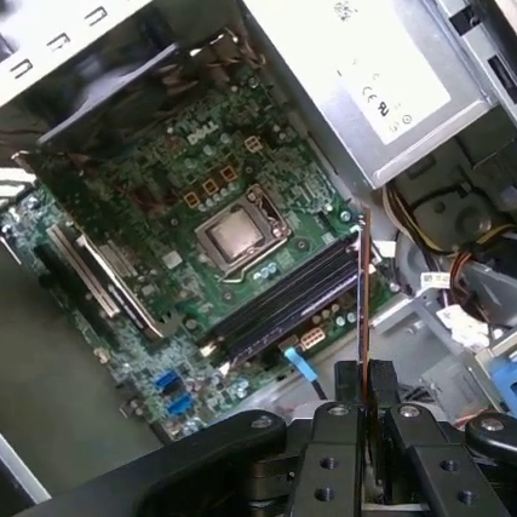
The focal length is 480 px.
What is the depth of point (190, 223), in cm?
39.4
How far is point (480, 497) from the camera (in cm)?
8.0
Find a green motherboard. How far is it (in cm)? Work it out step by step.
Pixel: (220, 204)
Edges: (71, 321), (316, 160)
Size in the image = √((316 − 71)² + (321 − 160)²) = 293 px
True size ≈ 24.4 cm
Distance from the camera = focal length × true size ÷ size in the image = 480 × 24.4 ÷ 293 = 40.0 cm
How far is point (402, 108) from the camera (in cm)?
25.1
